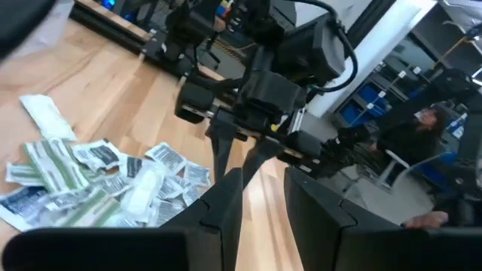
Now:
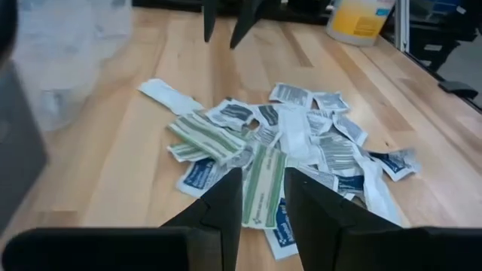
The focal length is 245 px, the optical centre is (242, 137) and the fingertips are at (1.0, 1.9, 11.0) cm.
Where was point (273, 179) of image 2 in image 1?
[92, 223]
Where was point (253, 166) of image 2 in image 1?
[81, 207]
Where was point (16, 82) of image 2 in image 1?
out of view
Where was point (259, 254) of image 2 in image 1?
out of view
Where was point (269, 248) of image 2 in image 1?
out of view
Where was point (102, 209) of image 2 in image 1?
out of view
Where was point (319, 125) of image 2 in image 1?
[170, 190]
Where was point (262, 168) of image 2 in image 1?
[89, 211]
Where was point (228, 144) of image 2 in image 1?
[70, 180]
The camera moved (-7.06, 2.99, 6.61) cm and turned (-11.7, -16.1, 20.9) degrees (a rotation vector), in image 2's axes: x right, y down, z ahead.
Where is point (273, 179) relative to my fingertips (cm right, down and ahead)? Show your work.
Match in image 1: (92, 223)
Lens distortion: small
With the camera's turn undone = (92, 223) rotated by (11.7, 16.1, -20.9) degrees = (204, 194)
Shift in x = 204 - 273 = -69 px
Pixels from centre = 204 - 242 = -38 px
Depth = (focal length * move right - pixels from centre * move ahead) / shift = (245 * (-7.06) - (-38) * 6.61) / (-69) = (-1729.7 - (-251.18)) / (-69) = -1478.52 / (-69) = 21.4 cm
Right of the camera = (x - centre x) * depth / focal length = (273 - 242) * 21.4 / 245 = 2.7 cm
Down from the camera = (y - centre y) * depth / focal length = (179 - 137) * 21.4 / 245 = 3.7 cm
Offset = (right, down, depth) - fingertips = (2.7, 3.7, 21.4) - (1.0, 1.9, 11.0) = (1.7, 1.8, 10.4) cm
Between the fingers? no
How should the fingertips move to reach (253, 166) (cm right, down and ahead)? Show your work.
Match in image 1: (81, 207)
Lens distortion: small
With the camera's turn undone = (81, 207) rotated by (11.7, 16.1, -20.9) degrees = (191, 184)
Shift in x = 191 - 253 = -62 px
Pixels from centre = 191 - 242 = -51 px
Depth = (focal length * move right - pixels from centre * move ahead) / shift = (245 * (-7.06) - (-51) * 6.61) / (-62) = (-1729.7 - (-337.11)) / (-62) = -1392.59 / (-62) = 22.5 cm
Right of the camera = (x - centre x) * depth / focal length = (253 - 242) * 22.5 / 245 = 1.0 cm
Down from the camera = (y - centre y) * depth / focal length = (166 - 137) * 22.5 / 245 = 2.7 cm
Offset = (right, down, depth) - fingertips = (1.0, 2.7, 22.5) - (1.0, 1.9, 11.0) = (0.0, 0.8, 11.5) cm
Between the fingers? no
